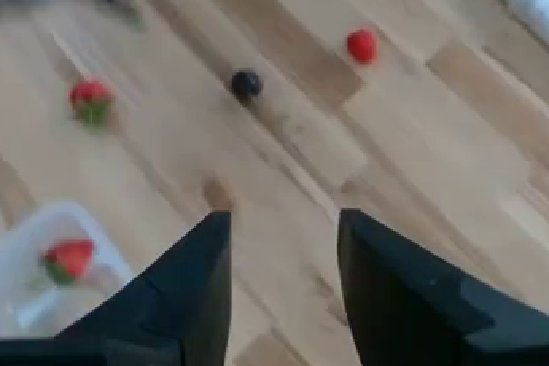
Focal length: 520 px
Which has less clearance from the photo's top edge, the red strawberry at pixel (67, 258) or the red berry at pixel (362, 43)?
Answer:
The red berry.
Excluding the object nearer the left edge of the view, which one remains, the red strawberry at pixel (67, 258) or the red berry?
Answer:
The red berry.
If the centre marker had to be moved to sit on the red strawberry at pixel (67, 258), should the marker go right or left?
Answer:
Left.
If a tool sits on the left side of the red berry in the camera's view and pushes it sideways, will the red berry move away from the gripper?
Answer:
Yes.
